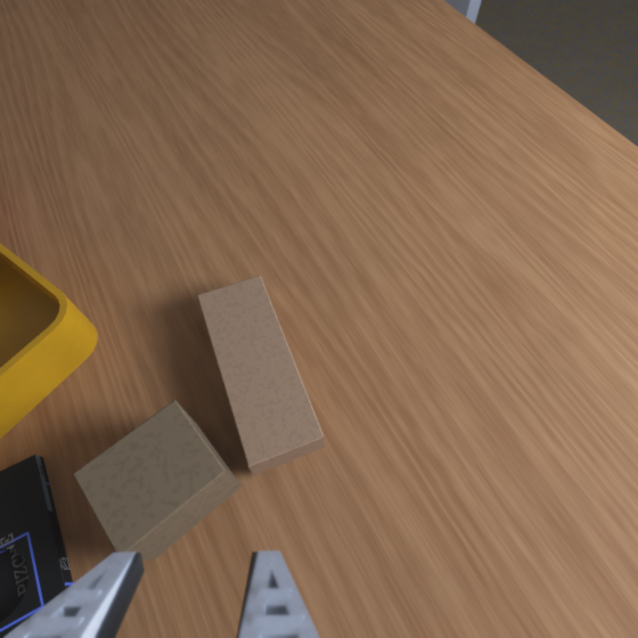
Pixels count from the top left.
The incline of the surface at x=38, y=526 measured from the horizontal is 0°.
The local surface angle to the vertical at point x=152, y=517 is 90°.
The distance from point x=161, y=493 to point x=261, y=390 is 9 cm.
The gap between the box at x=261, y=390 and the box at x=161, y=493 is 1 cm.
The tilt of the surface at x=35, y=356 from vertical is 0°.
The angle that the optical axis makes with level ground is 61°.
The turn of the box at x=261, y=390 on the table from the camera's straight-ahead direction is 20°.
